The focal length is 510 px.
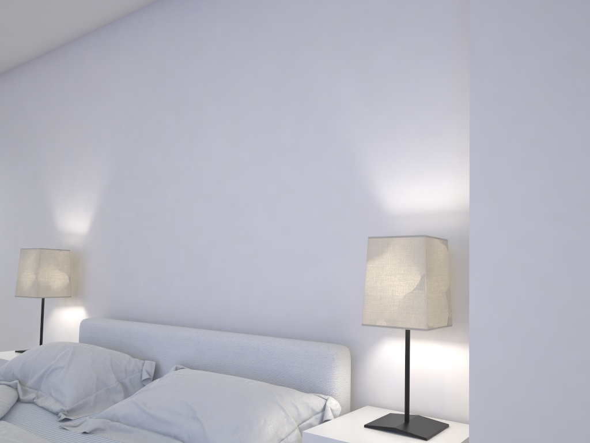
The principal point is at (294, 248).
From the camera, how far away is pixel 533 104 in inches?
50.5

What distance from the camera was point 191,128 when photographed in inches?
98.0

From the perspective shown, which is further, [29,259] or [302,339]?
[29,259]

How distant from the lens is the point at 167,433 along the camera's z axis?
5.44 ft

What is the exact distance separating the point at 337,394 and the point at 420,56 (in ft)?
3.97

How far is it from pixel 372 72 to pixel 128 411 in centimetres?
151

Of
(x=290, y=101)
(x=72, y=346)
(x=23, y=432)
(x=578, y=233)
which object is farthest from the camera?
(x=72, y=346)

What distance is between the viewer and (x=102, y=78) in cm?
297

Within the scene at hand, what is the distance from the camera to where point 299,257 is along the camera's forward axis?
2059mm

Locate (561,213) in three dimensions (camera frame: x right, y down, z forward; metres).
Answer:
(0.64, -0.08, 1.23)

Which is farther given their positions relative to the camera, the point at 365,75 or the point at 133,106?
the point at 133,106

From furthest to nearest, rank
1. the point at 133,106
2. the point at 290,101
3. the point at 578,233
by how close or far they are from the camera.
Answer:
the point at 133,106, the point at 290,101, the point at 578,233

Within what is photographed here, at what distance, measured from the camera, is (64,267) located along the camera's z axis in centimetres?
291

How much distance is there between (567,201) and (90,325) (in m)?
2.25

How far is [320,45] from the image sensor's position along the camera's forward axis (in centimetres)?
206

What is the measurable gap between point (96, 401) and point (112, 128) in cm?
155

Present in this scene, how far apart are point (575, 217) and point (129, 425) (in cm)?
152

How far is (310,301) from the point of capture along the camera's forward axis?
2013 millimetres

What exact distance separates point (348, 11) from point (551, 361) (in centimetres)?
147

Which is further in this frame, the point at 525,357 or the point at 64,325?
the point at 64,325

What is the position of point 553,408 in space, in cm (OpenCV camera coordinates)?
(62, 38, 122)

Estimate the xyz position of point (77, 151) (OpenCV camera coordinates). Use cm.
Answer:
(-132, -59, 309)

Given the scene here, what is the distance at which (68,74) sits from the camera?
3.20 meters
